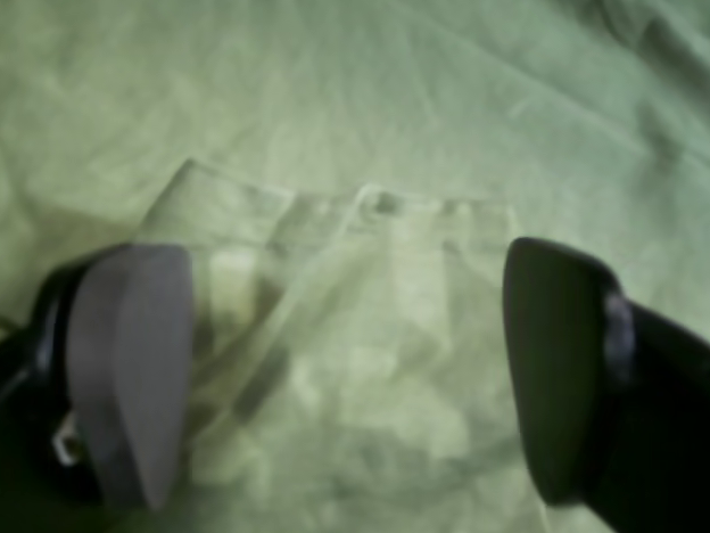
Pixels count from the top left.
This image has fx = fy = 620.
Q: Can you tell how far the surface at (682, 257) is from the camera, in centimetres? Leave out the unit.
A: 20.6
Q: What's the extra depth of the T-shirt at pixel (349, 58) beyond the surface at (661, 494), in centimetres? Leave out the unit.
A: 11.7
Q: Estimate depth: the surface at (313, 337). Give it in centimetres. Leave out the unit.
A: 16.4
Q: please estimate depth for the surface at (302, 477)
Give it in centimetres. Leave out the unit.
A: 15.3
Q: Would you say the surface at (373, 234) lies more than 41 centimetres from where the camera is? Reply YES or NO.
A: NO
